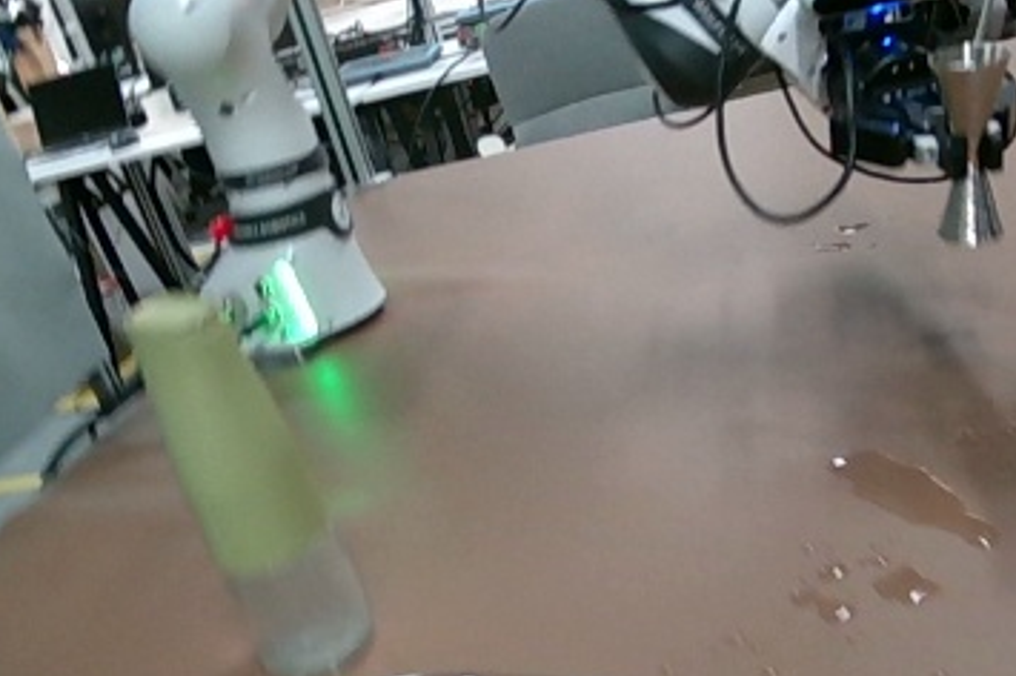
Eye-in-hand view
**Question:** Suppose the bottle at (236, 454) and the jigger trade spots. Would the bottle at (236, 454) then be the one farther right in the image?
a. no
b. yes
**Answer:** b. yes

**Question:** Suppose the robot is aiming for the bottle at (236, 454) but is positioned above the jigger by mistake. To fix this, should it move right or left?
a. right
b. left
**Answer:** b. left

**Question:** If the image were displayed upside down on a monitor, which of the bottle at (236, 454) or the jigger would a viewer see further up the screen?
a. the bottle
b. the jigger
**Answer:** a. the bottle

